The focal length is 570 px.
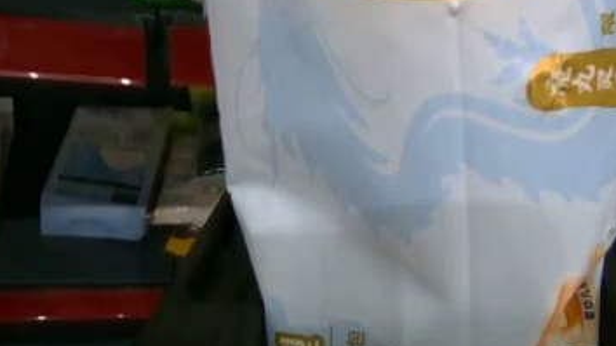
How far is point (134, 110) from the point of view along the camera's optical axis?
0.790 metres

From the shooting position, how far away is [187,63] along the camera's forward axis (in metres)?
0.391

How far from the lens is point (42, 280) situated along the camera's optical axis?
2.314 ft

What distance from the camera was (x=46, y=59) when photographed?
38.3 centimetres

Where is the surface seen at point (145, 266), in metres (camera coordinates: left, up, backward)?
(0.195, -0.113, -0.726)

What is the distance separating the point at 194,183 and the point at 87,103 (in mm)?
184

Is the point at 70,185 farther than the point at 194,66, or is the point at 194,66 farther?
the point at 70,185

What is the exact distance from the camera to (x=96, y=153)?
29.55 inches

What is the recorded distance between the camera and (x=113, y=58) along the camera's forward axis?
1.271 feet

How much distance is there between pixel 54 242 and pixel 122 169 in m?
0.114

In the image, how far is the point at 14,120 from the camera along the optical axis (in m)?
0.787

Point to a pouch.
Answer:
(415,101)

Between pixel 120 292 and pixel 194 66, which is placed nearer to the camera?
pixel 194 66

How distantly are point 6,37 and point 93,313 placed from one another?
0.429m

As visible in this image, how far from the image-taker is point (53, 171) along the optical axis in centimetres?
73.0

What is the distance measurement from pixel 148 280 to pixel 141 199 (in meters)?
0.099

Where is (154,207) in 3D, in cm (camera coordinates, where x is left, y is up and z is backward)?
(19.0, -4.3, -74.2)
